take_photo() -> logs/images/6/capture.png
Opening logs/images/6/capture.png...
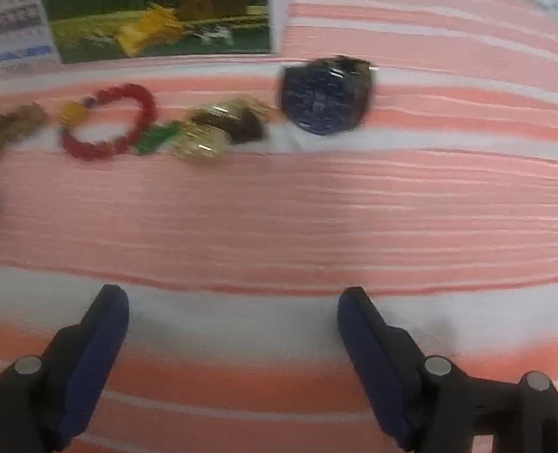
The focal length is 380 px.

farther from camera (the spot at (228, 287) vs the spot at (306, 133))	The spot at (306, 133).
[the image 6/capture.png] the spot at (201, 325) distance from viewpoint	12.5 centimeters.
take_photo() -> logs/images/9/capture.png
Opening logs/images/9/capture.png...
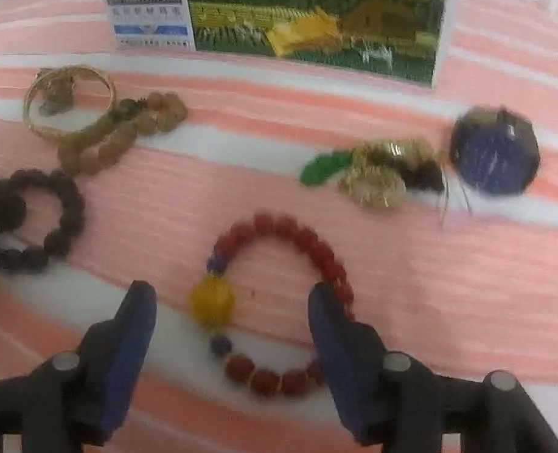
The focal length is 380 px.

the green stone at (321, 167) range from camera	18.2 centimeters.
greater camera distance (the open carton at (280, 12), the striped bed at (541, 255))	The open carton.
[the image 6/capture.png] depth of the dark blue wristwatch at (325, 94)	18.1 centimeters.
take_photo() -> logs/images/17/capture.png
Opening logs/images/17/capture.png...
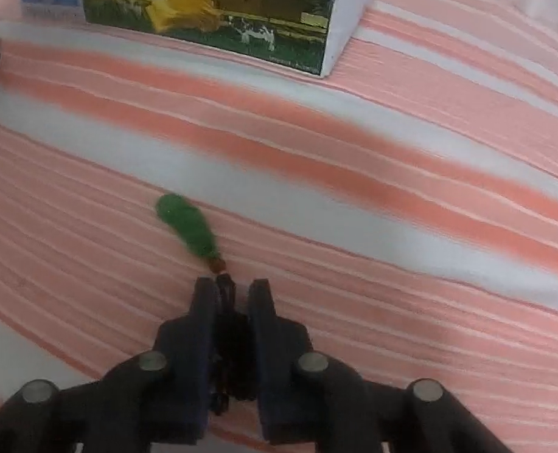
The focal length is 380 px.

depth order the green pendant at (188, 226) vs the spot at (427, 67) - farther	The spot at (427, 67).
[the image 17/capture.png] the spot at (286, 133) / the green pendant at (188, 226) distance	7.1 centimeters.
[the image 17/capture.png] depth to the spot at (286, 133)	17.9 centimeters.
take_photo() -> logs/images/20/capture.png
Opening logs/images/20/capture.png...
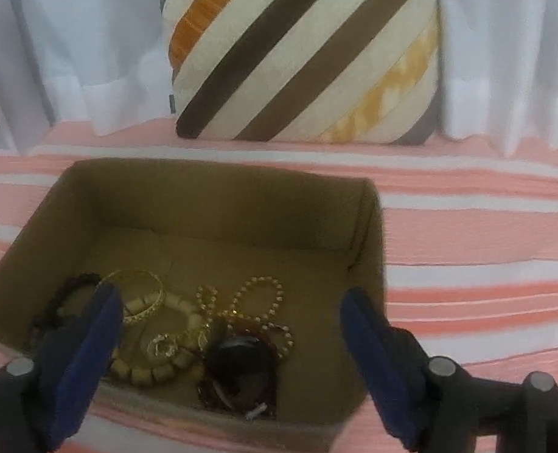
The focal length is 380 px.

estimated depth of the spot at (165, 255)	35.7 centimeters.
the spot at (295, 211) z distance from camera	32.6 centimeters.
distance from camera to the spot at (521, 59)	37.7 centimeters.
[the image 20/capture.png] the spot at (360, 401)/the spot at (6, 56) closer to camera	The spot at (360, 401).
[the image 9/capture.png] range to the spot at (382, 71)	23.6 centimeters.
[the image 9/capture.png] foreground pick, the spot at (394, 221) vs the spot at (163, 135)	The spot at (394, 221).
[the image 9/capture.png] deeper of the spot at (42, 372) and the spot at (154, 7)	The spot at (154, 7).
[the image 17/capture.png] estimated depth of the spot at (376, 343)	12.6 centimeters.
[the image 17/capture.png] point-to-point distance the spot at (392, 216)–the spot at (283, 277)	5.8 centimeters.
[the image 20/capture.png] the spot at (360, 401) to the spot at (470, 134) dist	45.0 centimeters.
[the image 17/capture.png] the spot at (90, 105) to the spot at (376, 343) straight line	17.8 centimeters.
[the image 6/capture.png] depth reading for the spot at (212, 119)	18.5 centimeters.
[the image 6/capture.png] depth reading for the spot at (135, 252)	14.3 centimeters.
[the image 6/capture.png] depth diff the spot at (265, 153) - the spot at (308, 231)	3.0 centimeters.
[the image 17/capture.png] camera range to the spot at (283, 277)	13.6 centimeters.
